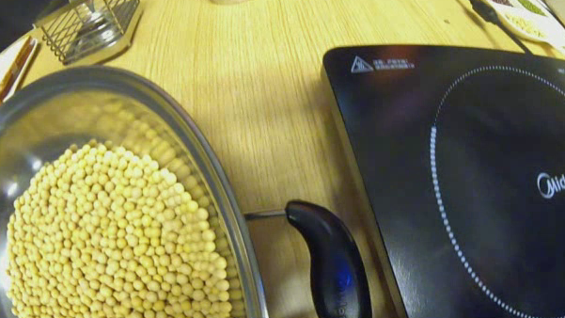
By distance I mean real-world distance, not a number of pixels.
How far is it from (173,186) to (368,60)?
134 mm

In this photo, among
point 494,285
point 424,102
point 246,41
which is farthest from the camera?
point 246,41

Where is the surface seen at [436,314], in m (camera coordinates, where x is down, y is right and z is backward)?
(0.075, 0.064, -0.099)

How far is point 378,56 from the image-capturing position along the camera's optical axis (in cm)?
16.3

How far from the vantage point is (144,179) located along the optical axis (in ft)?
0.53

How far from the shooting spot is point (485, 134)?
0.453 ft

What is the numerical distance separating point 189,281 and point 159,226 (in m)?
0.04

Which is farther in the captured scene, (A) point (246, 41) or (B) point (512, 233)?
(A) point (246, 41)

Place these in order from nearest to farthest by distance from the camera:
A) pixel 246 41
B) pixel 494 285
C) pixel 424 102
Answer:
pixel 494 285 < pixel 424 102 < pixel 246 41

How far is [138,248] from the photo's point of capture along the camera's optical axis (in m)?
0.14

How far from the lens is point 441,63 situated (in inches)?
6.32

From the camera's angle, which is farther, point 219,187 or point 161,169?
point 161,169

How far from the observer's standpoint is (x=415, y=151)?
0.442ft

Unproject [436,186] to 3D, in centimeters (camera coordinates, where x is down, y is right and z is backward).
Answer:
(1.3, 7.1, -12.6)

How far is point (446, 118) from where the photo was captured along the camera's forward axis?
0.14 meters

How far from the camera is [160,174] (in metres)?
0.16

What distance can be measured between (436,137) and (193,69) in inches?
6.91

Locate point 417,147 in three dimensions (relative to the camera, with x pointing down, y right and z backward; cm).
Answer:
(-0.8, 6.5, -13.6)

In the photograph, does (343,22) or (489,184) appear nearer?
(489,184)

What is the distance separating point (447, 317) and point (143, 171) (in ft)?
0.59

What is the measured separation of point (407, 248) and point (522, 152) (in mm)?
99

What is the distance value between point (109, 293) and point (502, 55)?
30.7 cm

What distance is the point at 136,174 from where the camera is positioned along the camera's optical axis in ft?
0.53
